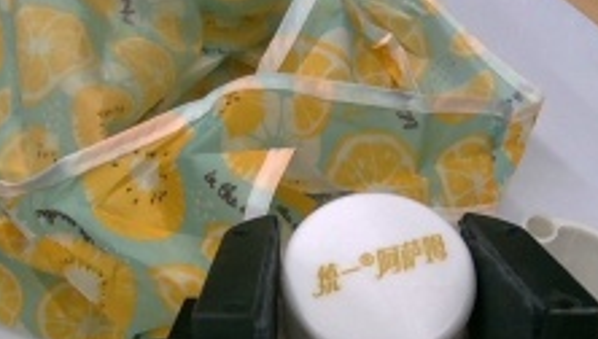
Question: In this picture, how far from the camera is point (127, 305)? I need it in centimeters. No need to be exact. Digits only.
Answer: 21

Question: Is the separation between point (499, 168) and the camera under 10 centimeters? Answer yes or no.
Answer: No

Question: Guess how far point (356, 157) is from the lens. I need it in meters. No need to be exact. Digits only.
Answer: 0.23

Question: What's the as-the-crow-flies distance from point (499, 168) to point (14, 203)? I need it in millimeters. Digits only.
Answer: 207

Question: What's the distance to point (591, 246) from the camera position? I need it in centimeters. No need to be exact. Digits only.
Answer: 26

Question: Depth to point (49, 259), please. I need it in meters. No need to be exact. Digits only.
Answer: 0.22

